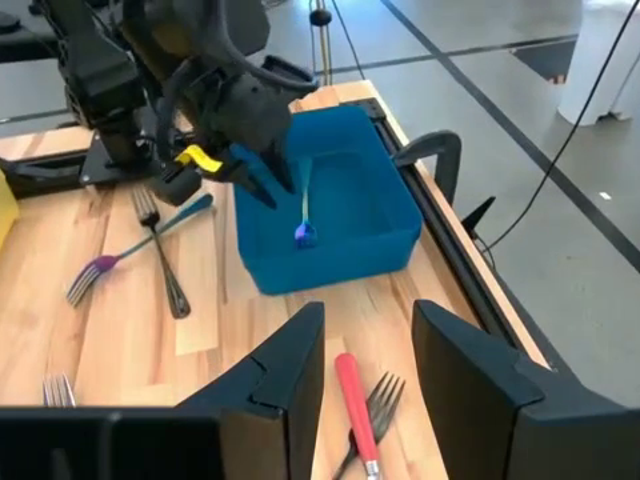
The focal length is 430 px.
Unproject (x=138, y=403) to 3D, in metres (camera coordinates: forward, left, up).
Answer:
(0.388, 0.162, -0.146)

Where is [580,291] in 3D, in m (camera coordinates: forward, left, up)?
(1.413, -0.874, -0.172)

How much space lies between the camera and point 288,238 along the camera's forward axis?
1.706 feet

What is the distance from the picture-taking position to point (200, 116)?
361 millimetres

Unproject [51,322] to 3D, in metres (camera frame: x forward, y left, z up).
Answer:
(0.459, 0.282, -0.086)

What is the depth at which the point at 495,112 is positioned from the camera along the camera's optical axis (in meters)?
2.228

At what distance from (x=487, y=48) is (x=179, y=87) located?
9.636 ft

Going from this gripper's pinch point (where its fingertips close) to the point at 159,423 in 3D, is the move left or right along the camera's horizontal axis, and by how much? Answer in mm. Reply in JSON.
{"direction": "left", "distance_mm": 27}

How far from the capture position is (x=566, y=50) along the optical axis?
2.688 metres

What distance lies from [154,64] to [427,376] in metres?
0.338

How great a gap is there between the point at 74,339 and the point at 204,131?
25.4cm

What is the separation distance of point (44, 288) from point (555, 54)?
10.046 feet

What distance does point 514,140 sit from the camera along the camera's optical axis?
2.045 meters

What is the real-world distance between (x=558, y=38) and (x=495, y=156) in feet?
4.886

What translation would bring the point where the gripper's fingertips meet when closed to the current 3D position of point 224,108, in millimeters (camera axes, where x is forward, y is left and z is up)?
(240, 90, 124)

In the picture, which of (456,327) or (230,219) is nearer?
(456,327)

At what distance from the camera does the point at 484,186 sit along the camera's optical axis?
1826 mm

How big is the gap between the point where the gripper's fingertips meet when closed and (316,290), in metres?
0.356

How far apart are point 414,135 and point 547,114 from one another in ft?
2.369

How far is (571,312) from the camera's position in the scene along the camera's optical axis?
135.9 cm

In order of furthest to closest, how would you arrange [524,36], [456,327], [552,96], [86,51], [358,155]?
[524,36]
[552,96]
[358,155]
[86,51]
[456,327]

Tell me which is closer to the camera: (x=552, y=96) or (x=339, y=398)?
(x=339, y=398)

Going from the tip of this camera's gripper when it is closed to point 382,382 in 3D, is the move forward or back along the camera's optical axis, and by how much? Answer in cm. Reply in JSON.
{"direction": "forward", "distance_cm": 26.7}

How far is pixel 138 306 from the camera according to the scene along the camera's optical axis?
464 millimetres

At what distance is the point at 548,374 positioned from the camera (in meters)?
0.068

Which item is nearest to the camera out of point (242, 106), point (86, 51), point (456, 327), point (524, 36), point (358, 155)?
point (456, 327)

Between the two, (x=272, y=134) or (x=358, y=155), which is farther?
(x=358, y=155)
